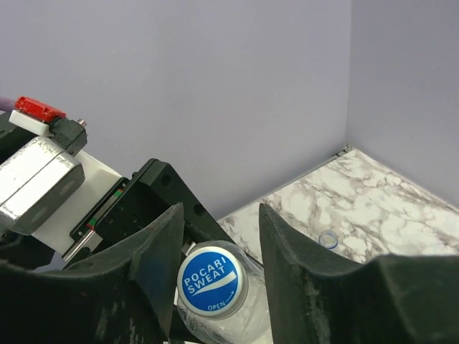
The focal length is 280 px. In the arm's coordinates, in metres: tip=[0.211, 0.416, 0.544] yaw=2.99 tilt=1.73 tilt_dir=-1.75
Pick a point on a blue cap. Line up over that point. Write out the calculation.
Blue cap: at (212, 286)
Spot straight below the gripper: (233, 246)
Offset right in the image ≈ -0.003 m
Offset up in the image ≈ -0.041 m
Image right, in the arm's axes = (cos(yaw), sin(yaw)) = (cos(2.99), sin(2.99)) = (-0.989, 0.151)
Image up, in the arm's axes = (-sin(yaw), cos(yaw)) = (-0.151, -0.989)
Move = offset right * image right + offset up * image up = -0.003 * (-0.989, 0.151) + (-0.041) * (-0.151, -0.989) = (0.009, 0.040) m
Target = tip + move = (0.211, 0.416) + (0.009, 0.040) = (0.220, 0.456) m
Length of the move = sqrt(0.009^2 + 0.040^2) = 0.041 m
Already lined up (within 0.02 m)? 0.041 >= 0.02, so no
